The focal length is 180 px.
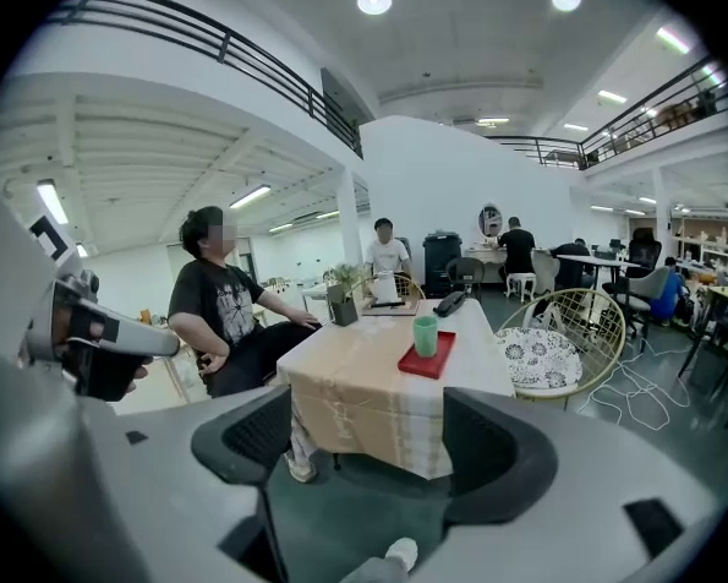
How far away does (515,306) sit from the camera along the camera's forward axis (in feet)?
6.855

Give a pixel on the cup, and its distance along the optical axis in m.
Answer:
(426, 336), 0.422 m

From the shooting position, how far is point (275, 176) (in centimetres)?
275.1

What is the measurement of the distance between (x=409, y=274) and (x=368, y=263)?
1.655 ft

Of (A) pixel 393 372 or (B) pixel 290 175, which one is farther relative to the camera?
(B) pixel 290 175

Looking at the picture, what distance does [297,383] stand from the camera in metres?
0.463

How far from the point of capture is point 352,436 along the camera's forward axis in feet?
1.404

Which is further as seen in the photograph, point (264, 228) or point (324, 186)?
point (264, 228)

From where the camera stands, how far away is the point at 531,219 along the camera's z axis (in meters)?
2.554

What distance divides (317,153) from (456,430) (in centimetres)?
285.8

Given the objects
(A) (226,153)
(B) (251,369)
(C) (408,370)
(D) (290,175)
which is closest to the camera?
(C) (408,370)

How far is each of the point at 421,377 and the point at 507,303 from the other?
271.2cm

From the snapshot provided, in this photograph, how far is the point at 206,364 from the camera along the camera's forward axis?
2.014 feet

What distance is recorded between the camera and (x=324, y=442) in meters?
0.494

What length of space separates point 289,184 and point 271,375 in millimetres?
3721

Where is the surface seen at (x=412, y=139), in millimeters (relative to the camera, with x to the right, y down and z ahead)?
(932, -2934, 2892)

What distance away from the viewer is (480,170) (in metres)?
2.682

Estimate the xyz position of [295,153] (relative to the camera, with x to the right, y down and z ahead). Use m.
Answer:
(-0.918, -1.845, 2.054)
